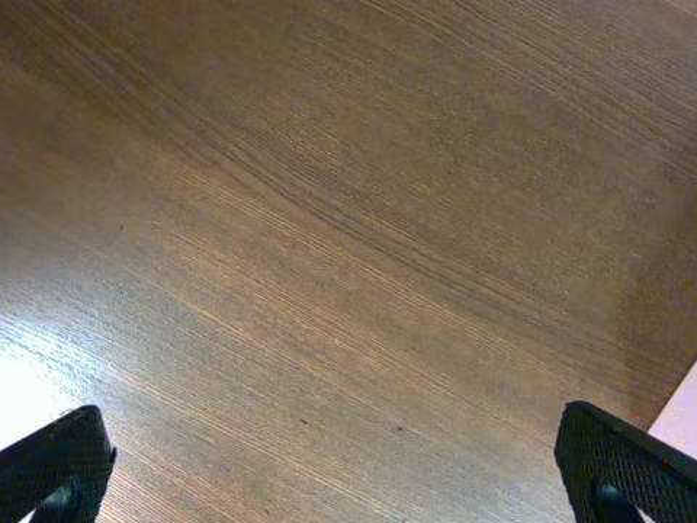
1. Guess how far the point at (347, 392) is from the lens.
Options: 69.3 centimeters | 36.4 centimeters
36.4 centimeters
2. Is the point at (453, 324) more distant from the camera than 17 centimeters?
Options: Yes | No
Yes
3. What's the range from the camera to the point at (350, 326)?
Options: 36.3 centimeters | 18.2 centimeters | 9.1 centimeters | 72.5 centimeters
36.3 centimeters
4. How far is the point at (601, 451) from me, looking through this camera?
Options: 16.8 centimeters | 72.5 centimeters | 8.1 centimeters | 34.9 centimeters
8.1 centimeters
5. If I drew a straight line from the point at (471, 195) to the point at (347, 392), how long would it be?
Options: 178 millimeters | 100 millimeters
178 millimeters
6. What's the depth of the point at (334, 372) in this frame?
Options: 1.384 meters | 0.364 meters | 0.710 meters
0.364 meters
